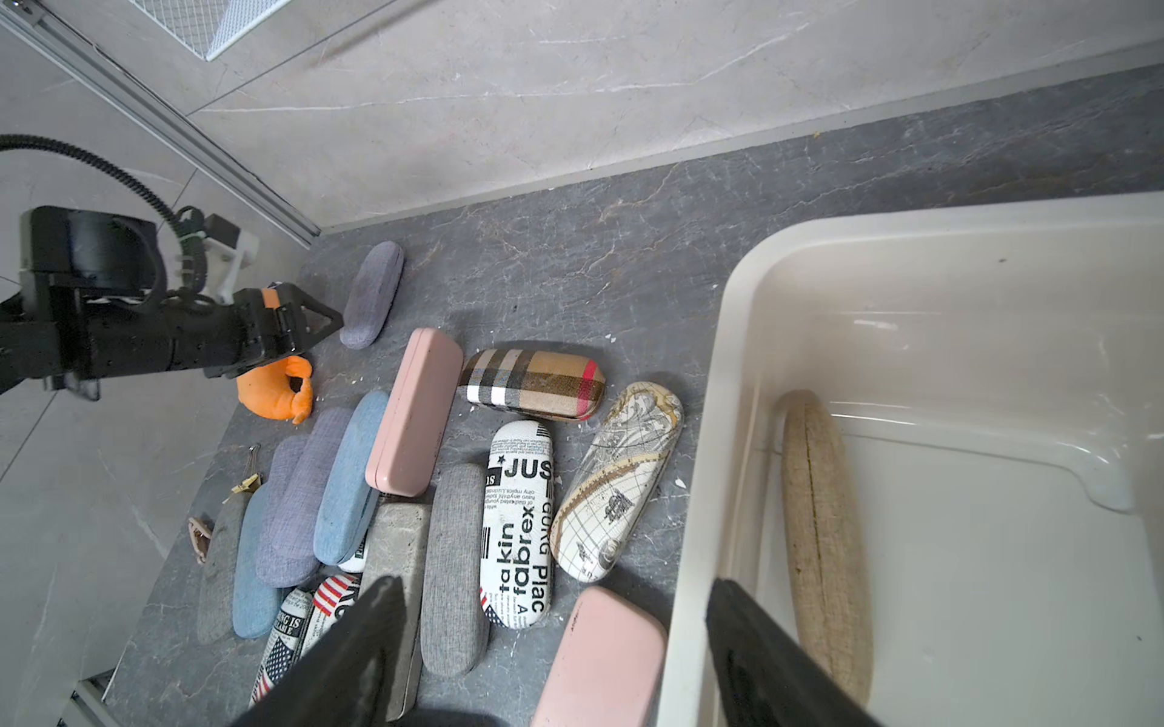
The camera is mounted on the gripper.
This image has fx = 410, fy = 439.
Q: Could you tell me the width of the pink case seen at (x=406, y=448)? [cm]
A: 6.6 centimetres
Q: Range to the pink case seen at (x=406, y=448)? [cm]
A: 40.1 centimetres
